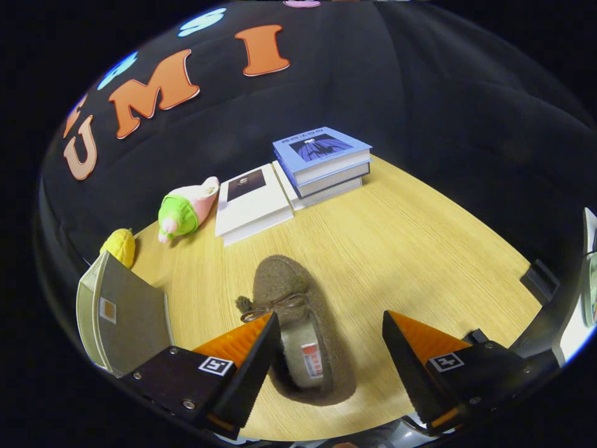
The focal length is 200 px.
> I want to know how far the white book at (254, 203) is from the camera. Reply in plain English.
Measured from the camera, the white book at (254, 203) is 44.0 centimetres away.
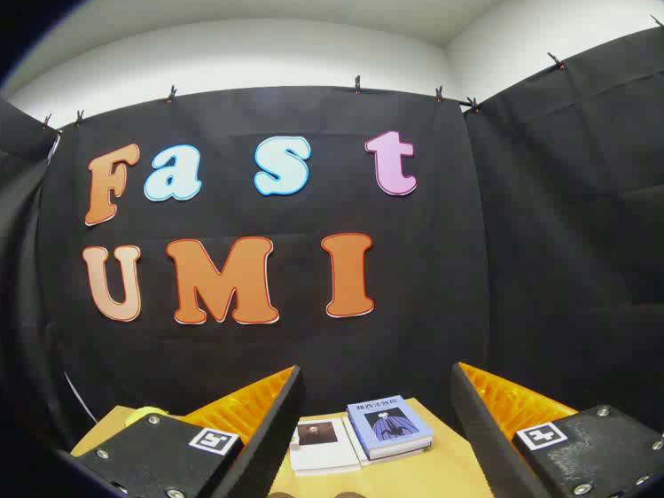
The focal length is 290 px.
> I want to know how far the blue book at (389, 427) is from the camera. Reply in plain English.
Measured from the camera, the blue book at (389, 427) is 57.0 centimetres away.
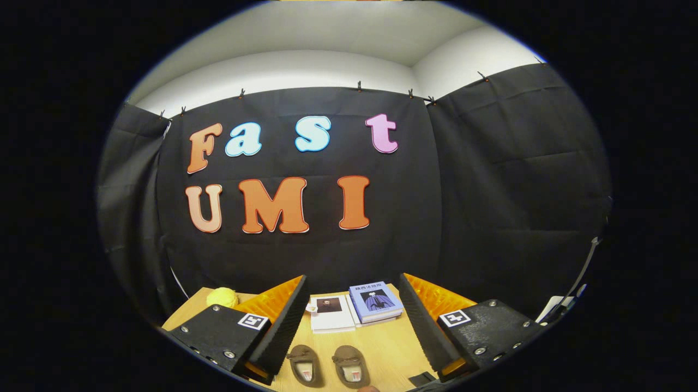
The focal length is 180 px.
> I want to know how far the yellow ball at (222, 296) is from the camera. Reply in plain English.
Measured from the camera, the yellow ball at (222, 296) is 52.5 centimetres away.
